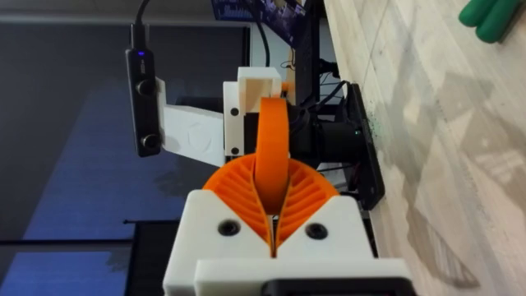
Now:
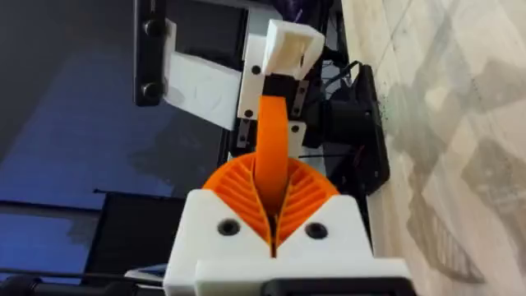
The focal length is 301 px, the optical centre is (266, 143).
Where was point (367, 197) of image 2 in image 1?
[370, 213]
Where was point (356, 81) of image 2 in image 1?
[346, 100]
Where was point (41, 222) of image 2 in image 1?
[79, 257]
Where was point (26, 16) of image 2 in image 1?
[46, 65]
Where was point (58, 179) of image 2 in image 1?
[90, 214]
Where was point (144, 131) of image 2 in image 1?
[164, 159]
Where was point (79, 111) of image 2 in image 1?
[102, 147]
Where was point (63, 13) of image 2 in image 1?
[78, 58]
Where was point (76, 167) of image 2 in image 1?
[105, 201]
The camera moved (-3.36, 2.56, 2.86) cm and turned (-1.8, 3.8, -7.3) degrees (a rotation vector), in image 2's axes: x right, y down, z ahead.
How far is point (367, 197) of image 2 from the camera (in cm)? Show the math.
In image 1: (370, 213)
Lens distortion: small
With the camera's turn undone = (370, 213) rotated by (1.8, -3.8, 7.3) degrees = (339, 213)
Shift in x = 339 - 367 = -28 px
Pixels from centre = 339 - 266 = 73 px
Depth = (focal length × move right - pixels from centre × move ahead) / shift = (301 × (-3.36) - 73 × 2.86) / (-28) = (-1011.36 - 208.78) / (-28) = -1220.14 / (-28) = 43.6 cm
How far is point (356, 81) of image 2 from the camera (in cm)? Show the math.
In image 1: (346, 100)
Lens distortion: small
With the camera's turn undone = (346, 100) rotated by (1.8, -3.8, 7.3) degrees = (331, 100)
Shift in x = 331 - 356 = -25 px
Pixels from centre = 331 - 266 = 65 px
Depth = (focal length × move right - pixels from centre × move ahead) / shift = (301 × (-3.36) - 65 × 2.86) / (-25) = (-1011.36 - 185.9) / (-25) = -1197.26 / (-25) = 47.9 cm
